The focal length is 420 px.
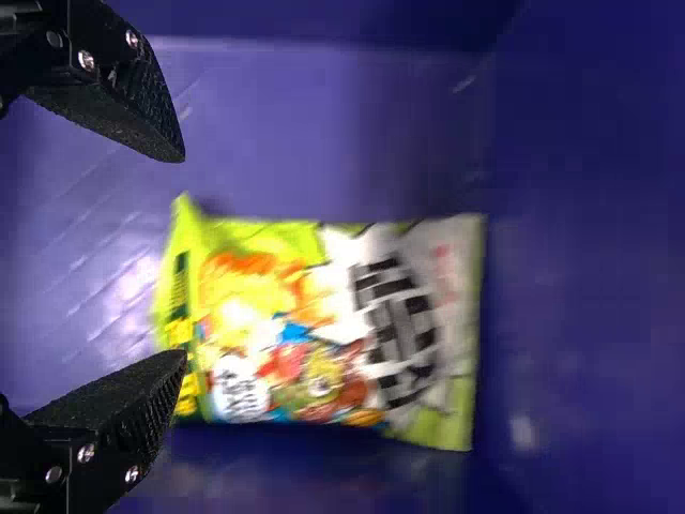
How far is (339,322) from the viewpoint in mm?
287

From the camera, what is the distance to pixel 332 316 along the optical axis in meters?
0.29

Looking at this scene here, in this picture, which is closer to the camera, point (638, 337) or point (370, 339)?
point (638, 337)

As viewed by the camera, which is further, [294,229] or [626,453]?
[294,229]

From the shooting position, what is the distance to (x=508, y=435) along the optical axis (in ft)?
0.88

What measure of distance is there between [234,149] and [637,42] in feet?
0.88

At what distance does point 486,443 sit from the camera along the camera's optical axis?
298 mm

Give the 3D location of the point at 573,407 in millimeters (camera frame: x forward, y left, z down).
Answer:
(208, -113, 76)

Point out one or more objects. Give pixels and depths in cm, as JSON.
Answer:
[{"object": "snack bag", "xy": [331, 332], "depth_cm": 28.4}]

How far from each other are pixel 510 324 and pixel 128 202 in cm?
30.2

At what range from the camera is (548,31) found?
0.25 m

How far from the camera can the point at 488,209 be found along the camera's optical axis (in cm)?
31.8

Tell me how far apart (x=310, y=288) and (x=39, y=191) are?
23.9cm

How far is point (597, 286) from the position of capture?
19.6cm

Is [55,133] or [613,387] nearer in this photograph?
[613,387]

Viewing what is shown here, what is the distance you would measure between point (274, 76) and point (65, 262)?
0.23 metres

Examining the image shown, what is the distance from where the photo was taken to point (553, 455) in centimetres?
22.2

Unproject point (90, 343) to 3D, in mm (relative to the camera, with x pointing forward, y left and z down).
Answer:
(331, 203, 70)
